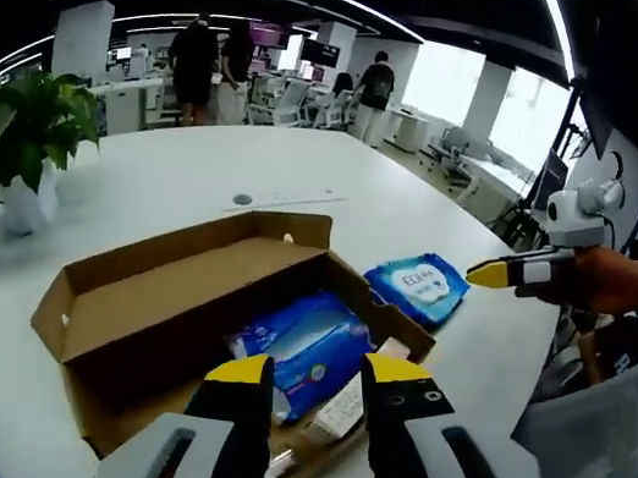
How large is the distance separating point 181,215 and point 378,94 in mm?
3722

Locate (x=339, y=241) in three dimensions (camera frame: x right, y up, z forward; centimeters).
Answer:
(3.6, -0.4, 46.2)

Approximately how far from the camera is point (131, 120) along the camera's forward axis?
2.09 m

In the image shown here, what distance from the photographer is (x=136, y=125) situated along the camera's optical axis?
2171mm

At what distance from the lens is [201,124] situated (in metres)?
2.46

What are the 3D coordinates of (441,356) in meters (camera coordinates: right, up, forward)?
(0.171, -0.162, 0.304)

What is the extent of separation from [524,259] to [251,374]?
259 millimetres

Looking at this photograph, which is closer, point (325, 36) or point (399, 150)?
point (399, 150)

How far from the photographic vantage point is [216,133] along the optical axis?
2.676ft

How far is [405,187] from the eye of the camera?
2.576 ft

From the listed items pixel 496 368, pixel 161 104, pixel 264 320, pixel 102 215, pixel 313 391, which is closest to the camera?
pixel 313 391

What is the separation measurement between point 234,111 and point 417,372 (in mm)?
2943

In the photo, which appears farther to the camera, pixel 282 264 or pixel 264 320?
pixel 282 264

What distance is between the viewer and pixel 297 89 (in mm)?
2315

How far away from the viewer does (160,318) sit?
6.77 inches

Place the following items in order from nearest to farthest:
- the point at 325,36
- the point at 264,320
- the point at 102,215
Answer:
the point at 264,320, the point at 102,215, the point at 325,36

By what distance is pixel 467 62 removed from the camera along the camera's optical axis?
3.64 m

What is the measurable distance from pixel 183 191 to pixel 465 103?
5.35 metres

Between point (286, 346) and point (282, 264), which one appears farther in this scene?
point (282, 264)

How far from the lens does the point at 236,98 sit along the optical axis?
2.39 meters

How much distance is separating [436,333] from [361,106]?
148.88 inches

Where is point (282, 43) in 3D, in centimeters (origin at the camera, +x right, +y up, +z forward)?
(-47.4, 257.5, 266.7)

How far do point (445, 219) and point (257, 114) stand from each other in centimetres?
271.8
